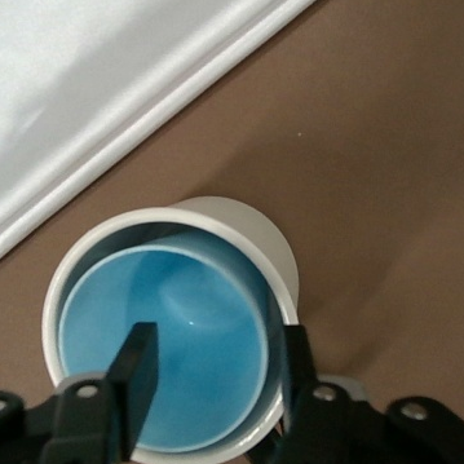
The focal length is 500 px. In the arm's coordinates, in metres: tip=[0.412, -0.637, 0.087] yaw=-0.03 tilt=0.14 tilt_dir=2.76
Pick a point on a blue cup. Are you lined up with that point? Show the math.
Blue cup: at (186, 281)
Going straight down, the gripper lands at: (247, 305)
Offset right in the image: about -0.029 m
Offset up in the image: about 0.010 m
Image right, in the arm's axes = (cos(yaw), sin(yaw)) = (cos(-0.03), sin(-0.03)) = (1.000, -0.030)
Image up, in the arm's axes = (-sin(yaw), cos(yaw)) = (0.030, 1.000)
Move = offset right * image right + offset up * image up = -0.029 * (1.000, -0.030) + 0.010 * (0.030, 1.000) = (-0.029, 0.011) m
Target = tip + move = (0.412, -0.637) + (-0.029, 0.011) = (0.383, -0.626) m
Length of the move = sqrt((-0.029)^2 + 0.011^2) = 0.031 m
Lined up (within 0.02 m)? 0.031 >= 0.02, so no
